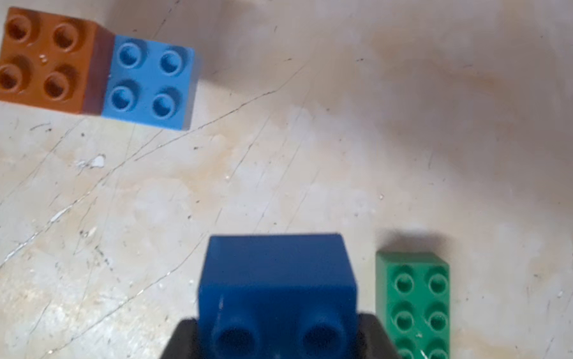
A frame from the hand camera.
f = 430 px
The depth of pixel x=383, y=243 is 23.8cm.
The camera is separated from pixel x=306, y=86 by 22.8cm.
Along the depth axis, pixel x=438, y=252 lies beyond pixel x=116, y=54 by 8.0cm.
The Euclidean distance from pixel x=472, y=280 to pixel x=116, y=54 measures 20.7cm.
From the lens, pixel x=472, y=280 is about 24.3cm away.
